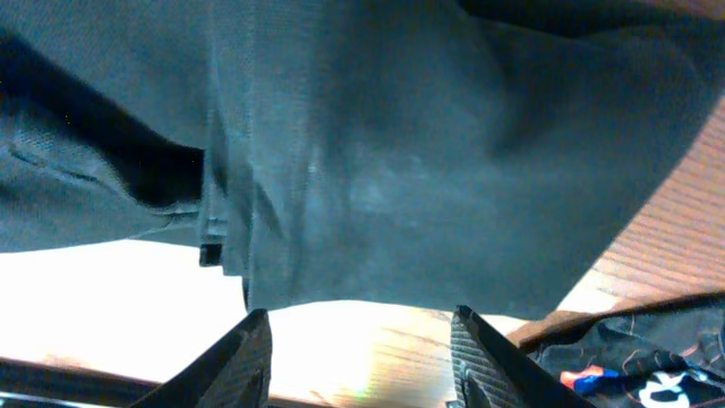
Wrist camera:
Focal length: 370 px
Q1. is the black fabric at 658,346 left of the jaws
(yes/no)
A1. no

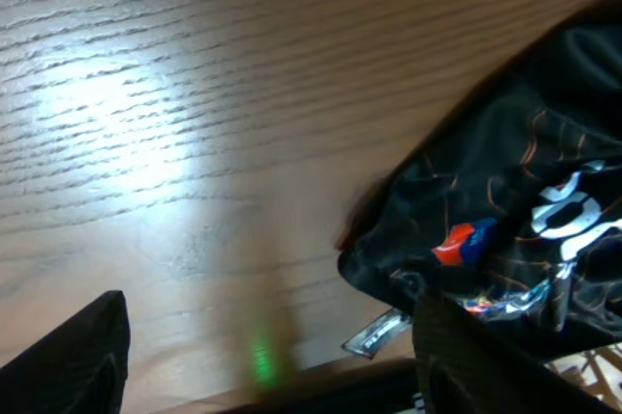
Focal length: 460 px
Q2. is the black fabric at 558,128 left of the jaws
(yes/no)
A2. no

